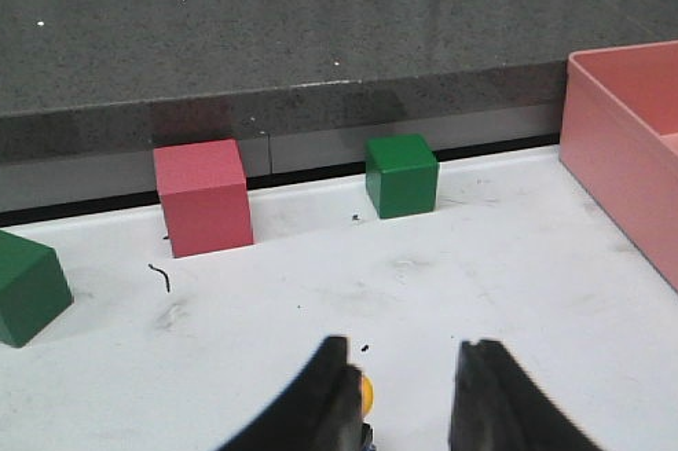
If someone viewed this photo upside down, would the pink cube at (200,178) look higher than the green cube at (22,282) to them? no
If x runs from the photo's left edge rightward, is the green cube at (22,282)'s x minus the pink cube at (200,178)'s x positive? no
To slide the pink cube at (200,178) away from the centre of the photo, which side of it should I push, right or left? right
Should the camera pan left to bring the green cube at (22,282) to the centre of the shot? yes
